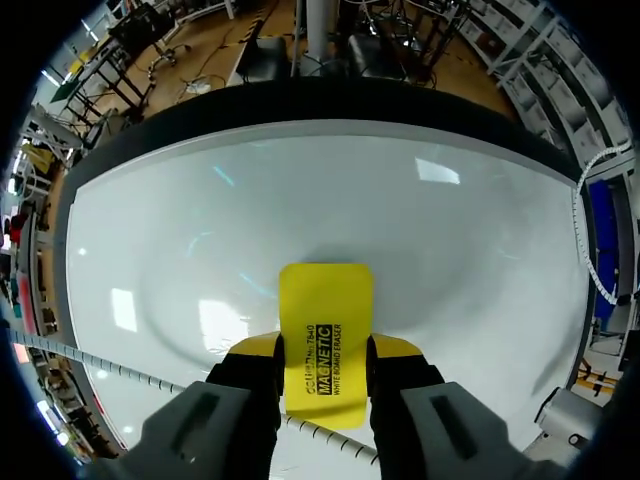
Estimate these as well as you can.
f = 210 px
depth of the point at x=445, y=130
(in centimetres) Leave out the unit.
14.4

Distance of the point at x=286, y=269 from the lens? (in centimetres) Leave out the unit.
9.6

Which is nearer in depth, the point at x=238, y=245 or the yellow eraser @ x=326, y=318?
yellow eraser @ x=326, y=318

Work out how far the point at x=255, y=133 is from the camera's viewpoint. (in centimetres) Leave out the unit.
14.0

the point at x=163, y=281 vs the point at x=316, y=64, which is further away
point at x=316, y=64

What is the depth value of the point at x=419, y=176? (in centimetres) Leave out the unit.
14.0

